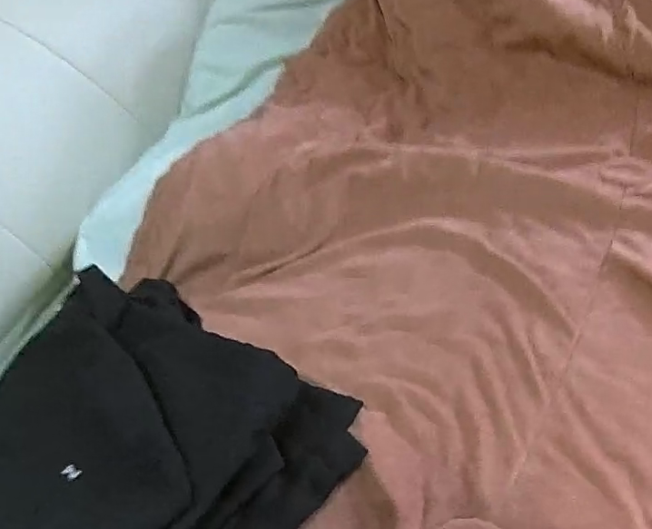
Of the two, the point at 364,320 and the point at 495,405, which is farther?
the point at 364,320

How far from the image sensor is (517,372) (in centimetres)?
30.4

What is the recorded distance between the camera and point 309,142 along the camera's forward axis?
532 mm

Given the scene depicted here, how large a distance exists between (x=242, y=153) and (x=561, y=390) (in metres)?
0.370

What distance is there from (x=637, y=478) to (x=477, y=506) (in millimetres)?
84

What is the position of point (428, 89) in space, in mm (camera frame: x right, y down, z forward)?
(114, -194, 589)

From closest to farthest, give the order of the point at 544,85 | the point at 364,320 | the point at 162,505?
1. the point at 162,505
2. the point at 364,320
3. the point at 544,85

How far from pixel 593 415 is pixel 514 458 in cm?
5.0

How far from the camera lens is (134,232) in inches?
22.26

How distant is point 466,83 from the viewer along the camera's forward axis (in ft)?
1.860

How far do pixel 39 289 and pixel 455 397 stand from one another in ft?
1.788

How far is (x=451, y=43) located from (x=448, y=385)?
0.436 m

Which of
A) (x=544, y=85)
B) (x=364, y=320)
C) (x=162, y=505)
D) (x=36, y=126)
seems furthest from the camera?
(x=36, y=126)

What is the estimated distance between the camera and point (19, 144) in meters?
0.603

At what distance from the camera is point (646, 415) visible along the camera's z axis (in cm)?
25.1

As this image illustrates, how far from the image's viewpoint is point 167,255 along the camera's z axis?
522 mm

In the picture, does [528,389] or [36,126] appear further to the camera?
[36,126]

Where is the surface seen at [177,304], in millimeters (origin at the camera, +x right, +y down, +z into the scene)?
(-118, 30, 439)

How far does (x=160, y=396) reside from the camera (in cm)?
29.7

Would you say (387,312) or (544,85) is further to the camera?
(544,85)

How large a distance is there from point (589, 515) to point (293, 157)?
1.285ft

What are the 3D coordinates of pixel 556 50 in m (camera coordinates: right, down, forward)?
(0.247, -0.240, 0.537)

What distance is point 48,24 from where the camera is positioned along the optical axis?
2.091 ft
